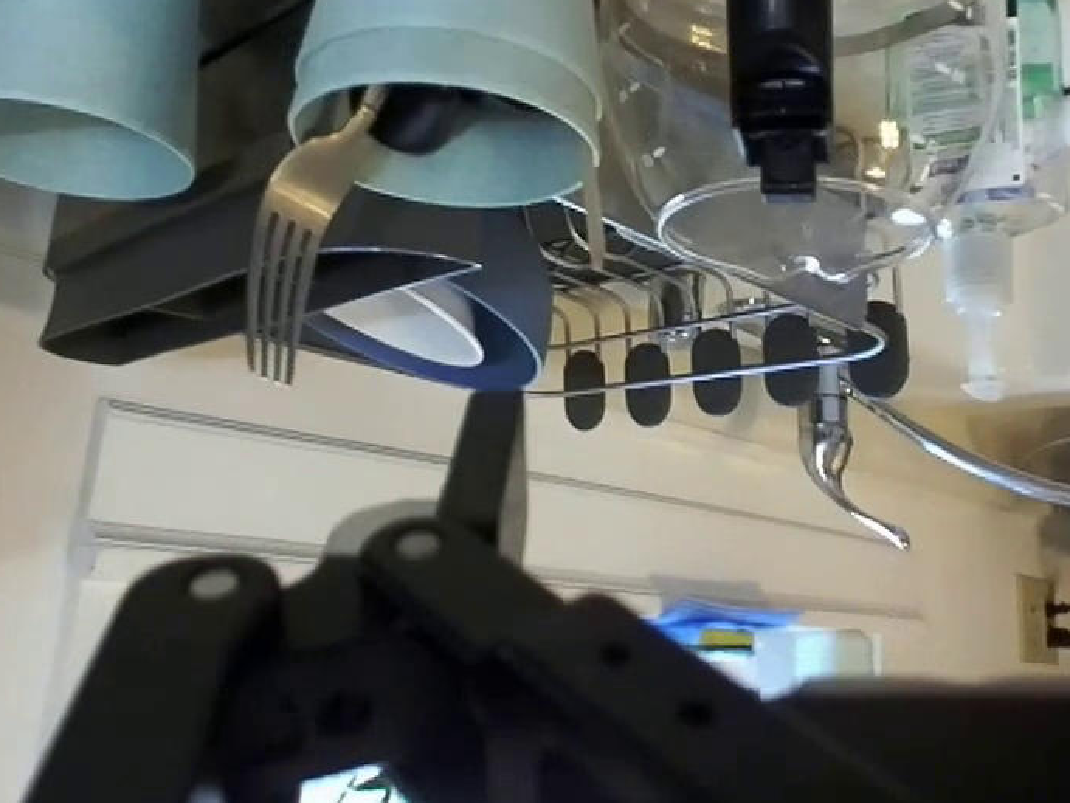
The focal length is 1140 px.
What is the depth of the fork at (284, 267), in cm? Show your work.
Physical span ≈ 7.3 cm
Edge pixels: (248, 361), (338, 129)
Apparent span = √((338 - 248)² + (361 - 129)²) = 249 px
Depth = focal length · physical span / apparent span = 1140 · 7.3 / 249 = 33.4 cm
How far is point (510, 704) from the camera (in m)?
0.093
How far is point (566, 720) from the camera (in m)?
0.086
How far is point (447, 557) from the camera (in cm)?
11.3
